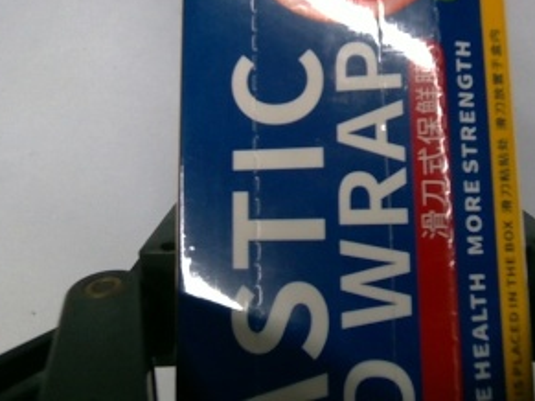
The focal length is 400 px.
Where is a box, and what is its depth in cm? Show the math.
Pixel: (353, 298)
Edges: (181, 180), (515, 180)
Size in pixels = 515 - 181 = 334 px
True size ~ 4.6 cm
Depth = focal length * true size / size in pixels = 400 * 4.6 / 334 = 5.5 cm
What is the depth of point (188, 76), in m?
0.058
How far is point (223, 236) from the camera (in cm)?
5.5
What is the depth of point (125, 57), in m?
0.122
